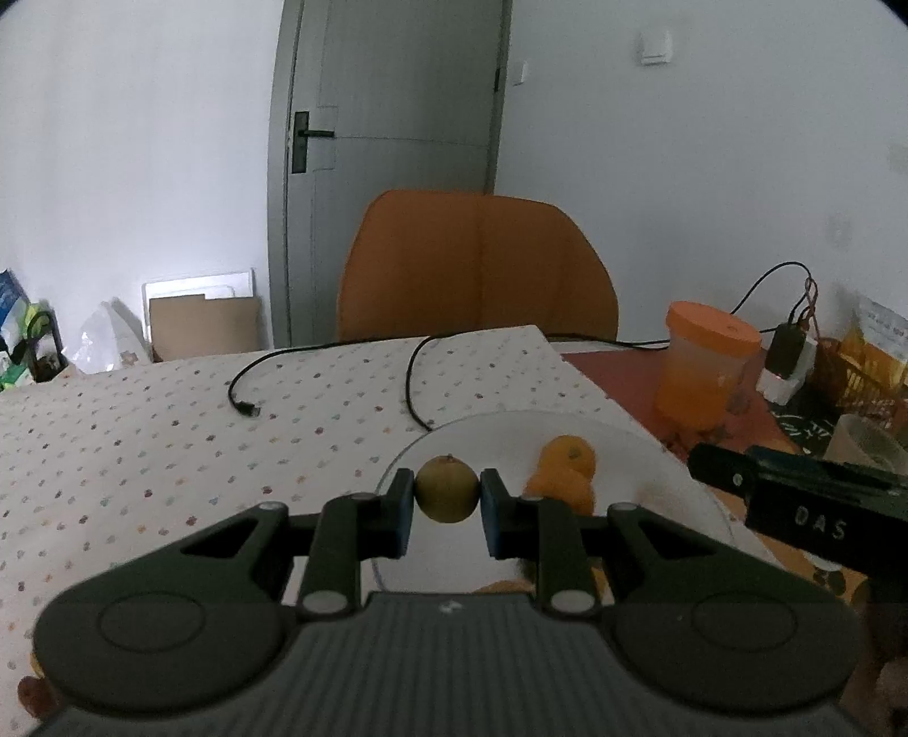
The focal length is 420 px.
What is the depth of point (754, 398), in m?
0.44
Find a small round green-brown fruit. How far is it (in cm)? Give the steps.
Location: (446, 488)
Opposite edges: (447, 454), (447, 523)
Size in pixels = 523 - 454 = 69 px
Real size ≈ 2.4 cm
Depth = focal length * real size / size in pixels = 420 * 2.4 / 69 = 14.6 cm
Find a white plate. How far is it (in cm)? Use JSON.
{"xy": [652, 453], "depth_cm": 26.2}
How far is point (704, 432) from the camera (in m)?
0.36
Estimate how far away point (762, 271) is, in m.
0.64
